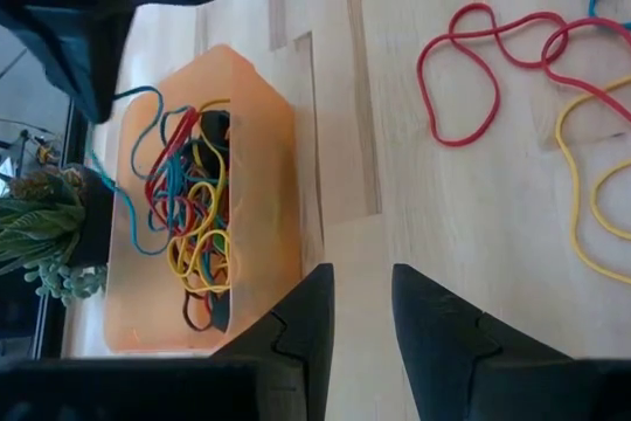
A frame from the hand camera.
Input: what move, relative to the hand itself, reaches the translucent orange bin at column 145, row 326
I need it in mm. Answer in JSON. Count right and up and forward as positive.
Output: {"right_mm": -143, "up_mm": -113, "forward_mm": 129}
